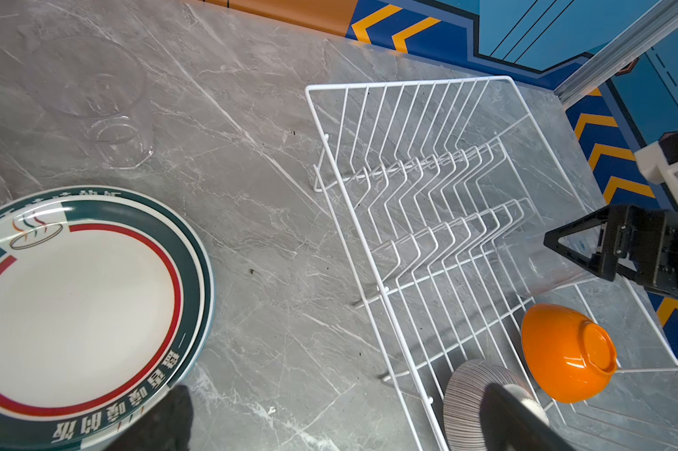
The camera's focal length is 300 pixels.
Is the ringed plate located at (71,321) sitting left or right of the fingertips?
left
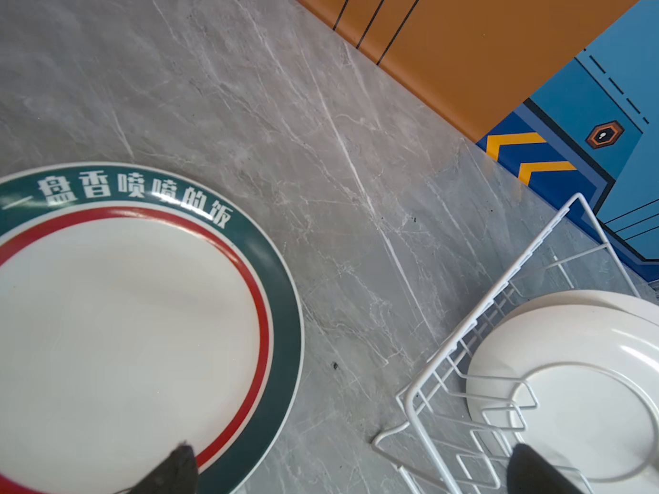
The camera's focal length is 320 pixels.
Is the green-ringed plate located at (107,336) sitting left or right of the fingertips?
left
